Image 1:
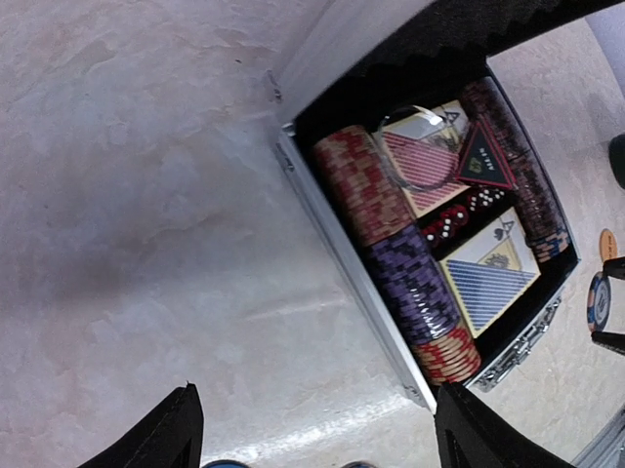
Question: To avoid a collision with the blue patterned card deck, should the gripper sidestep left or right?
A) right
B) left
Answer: B) left

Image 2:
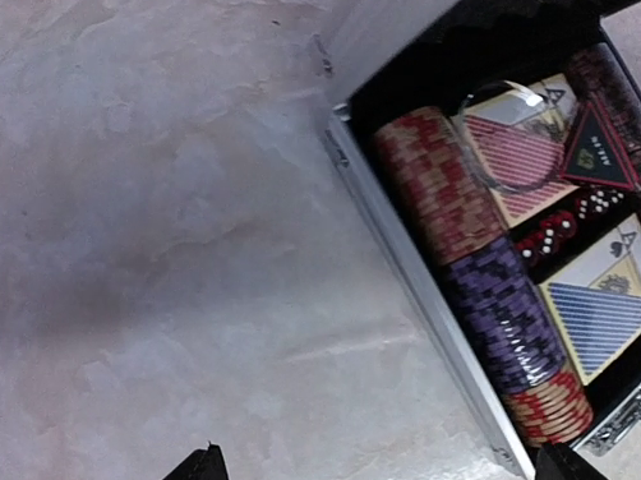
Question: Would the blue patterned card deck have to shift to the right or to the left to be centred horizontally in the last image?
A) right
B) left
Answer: B) left

